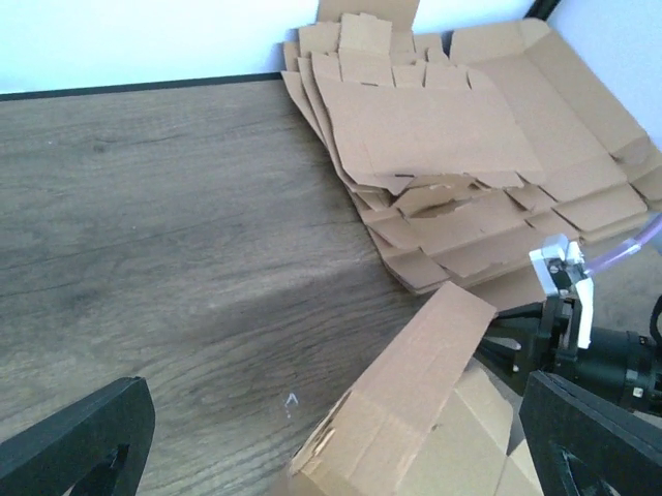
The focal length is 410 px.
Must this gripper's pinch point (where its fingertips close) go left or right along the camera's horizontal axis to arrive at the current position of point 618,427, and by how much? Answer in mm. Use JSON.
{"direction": "right", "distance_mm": 45}

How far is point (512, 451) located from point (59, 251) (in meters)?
0.496

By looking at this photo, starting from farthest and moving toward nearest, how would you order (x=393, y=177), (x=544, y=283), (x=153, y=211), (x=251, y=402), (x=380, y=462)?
(x=393, y=177)
(x=153, y=211)
(x=251, y=402)
(x=544, y=283)
(x=380, y=462)

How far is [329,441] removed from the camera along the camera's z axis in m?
0.213

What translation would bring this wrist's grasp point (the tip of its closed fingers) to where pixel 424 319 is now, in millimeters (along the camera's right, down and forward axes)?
(67, 17, 210)

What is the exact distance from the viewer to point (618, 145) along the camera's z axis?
2.208ft

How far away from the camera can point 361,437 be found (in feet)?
0.710

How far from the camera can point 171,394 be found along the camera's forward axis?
37.0 cm

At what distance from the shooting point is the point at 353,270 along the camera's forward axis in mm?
481

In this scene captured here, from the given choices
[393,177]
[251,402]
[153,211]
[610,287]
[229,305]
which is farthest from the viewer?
[610,287]

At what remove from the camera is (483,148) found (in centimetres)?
60.5

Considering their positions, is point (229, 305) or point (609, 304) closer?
point (229, 305)

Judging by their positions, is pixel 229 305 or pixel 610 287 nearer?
pixel 229 305

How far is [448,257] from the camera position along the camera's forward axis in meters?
0.501

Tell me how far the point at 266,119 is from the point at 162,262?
25.6 centimetres

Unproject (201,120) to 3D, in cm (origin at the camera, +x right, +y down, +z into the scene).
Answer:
(-17.9, -17.5, 53.8)

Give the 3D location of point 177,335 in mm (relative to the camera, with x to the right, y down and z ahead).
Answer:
(-155, 82, 397)

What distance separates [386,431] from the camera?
0.721 ft

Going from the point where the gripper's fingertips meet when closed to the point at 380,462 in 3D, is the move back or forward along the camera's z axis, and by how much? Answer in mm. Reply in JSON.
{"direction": "forward", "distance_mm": 112}

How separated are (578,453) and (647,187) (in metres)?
0.746

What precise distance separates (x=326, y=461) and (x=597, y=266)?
235 millimetres

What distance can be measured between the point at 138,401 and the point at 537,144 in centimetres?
70.3

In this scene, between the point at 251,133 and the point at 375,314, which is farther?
the point at 251,133

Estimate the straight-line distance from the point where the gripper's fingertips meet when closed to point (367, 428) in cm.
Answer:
14.1

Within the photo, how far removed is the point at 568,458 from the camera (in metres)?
0.080

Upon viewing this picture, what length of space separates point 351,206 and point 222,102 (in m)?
0.234

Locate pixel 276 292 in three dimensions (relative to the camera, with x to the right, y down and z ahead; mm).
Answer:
(-64, 45, 444)
